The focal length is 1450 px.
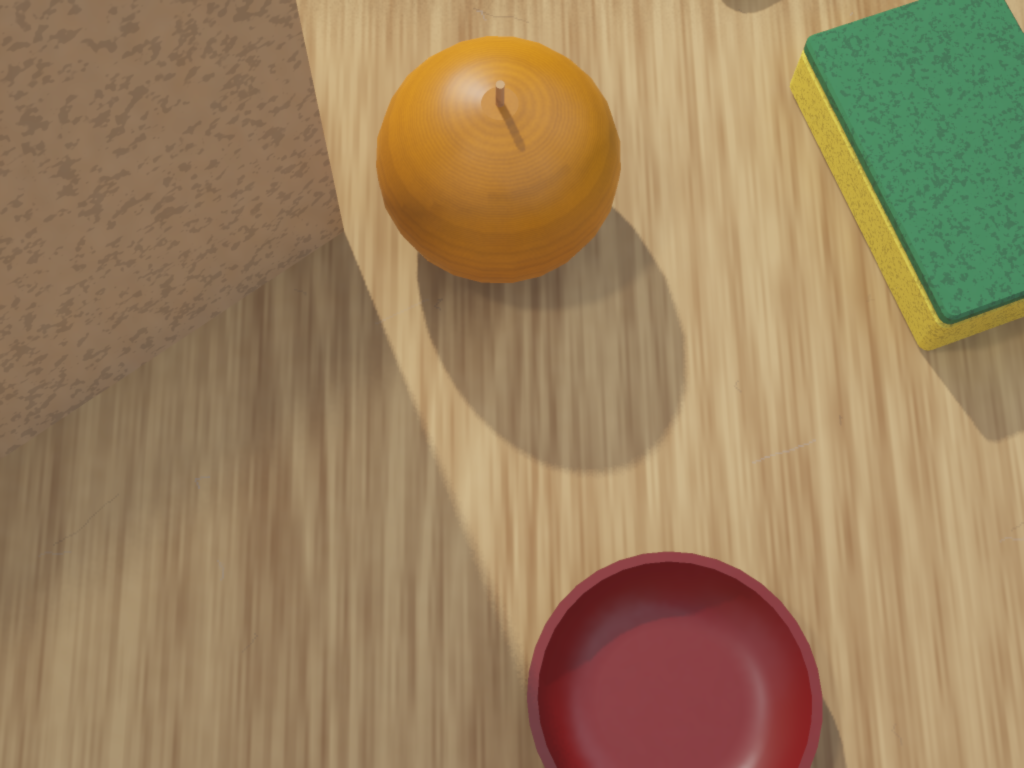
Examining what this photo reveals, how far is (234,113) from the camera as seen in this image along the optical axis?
371 millimetres

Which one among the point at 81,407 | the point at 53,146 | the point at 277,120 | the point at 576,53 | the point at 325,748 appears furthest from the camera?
the point at 576,53

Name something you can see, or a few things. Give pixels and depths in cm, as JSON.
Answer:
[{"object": "bowl", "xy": [673, 671], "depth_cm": 42.2}]

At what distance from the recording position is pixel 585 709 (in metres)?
0.418

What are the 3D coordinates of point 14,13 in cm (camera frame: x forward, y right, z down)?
(28.9, -9.9, -7.4)

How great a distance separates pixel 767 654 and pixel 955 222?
143 mm

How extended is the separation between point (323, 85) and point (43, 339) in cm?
14.0

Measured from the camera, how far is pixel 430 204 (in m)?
0.415

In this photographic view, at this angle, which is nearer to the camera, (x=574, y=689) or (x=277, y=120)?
(x=277, y=120)

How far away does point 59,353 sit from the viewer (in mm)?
414

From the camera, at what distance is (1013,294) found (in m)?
0.436

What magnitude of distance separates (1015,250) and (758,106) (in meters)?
0.100

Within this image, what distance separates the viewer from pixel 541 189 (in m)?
0.410

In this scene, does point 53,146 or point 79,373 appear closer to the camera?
point 53,146

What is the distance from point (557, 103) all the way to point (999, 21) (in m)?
0.158

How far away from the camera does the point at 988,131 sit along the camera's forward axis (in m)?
0.454

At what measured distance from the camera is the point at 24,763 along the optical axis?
41.4cm

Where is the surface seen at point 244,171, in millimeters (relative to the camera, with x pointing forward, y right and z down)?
(398, -73, -58)
